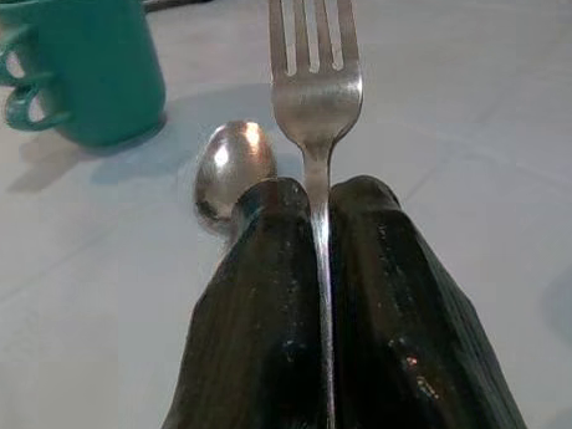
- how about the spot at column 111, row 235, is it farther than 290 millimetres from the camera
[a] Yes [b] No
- [b]
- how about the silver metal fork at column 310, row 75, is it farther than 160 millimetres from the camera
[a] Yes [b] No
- [b]
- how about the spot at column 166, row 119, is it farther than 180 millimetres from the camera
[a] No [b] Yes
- [b]
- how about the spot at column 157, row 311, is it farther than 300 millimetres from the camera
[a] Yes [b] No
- [b]
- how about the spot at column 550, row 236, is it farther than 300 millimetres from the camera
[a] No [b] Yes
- [a]
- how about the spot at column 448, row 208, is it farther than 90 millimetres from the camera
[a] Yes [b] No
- [a]
